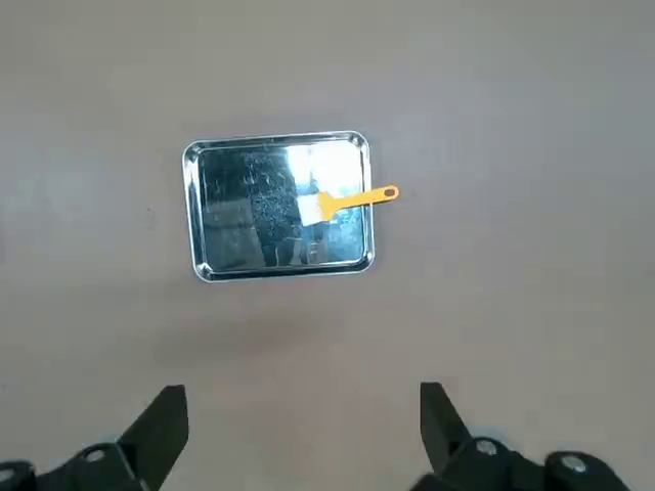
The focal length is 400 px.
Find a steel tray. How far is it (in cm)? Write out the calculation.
Location: (278, 206)
Edge pixels: (274, 136), (283, 275)
Span in the image = √((283 − 274)² + (275 − 136)²) = 139 px
Physical span ≈ 20.4 cm
Depth = focal length × physical span ÷ span in the image = 400 × 20.4 ÷ 139 = 58.7 cm
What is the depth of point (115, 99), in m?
0.566
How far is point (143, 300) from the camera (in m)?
0.598
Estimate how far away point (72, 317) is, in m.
0.599
